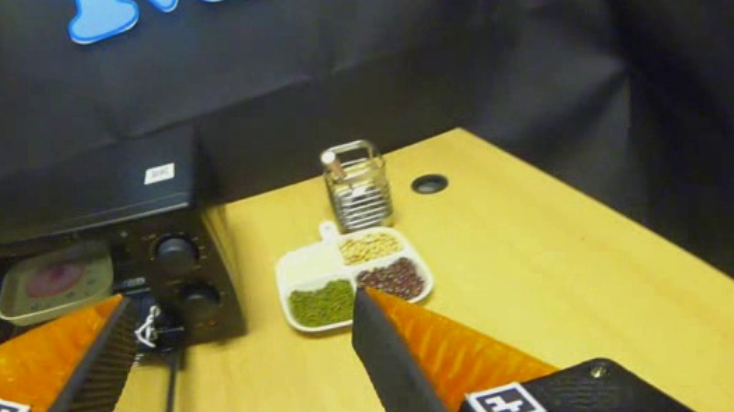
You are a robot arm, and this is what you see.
Prompt: Find which of the surface at (516, 83) and the surface at (185, 319) lies farther from the camera. Answer in a sentence.
Response: The surface at (516, 83) is further away.

Prompt: Which is farther from the spot the photo was taken from, the surface at (460, 165) or the surface at (127, 238)? Answer in a sentence.
Response: The surface at (460, 165) is more distant.

Prompt: If you measured straight from the surface at (49, 158) to the surface at (185, 319) with a ruler, what would you get? Tell me briefly.
Response: ~0.413 metres

Prompt: The surface at (587, 176) is how far from the camera? Answer in a sentence.
Response: The surface at (587, 176) sits about 0.909 metres away.

Prompt: Work out which of the surface at (477, 66) and the surface at (49, 158) is closer to the camera. Tell me briefly.
Response: Looks like the surface at (49, 158).

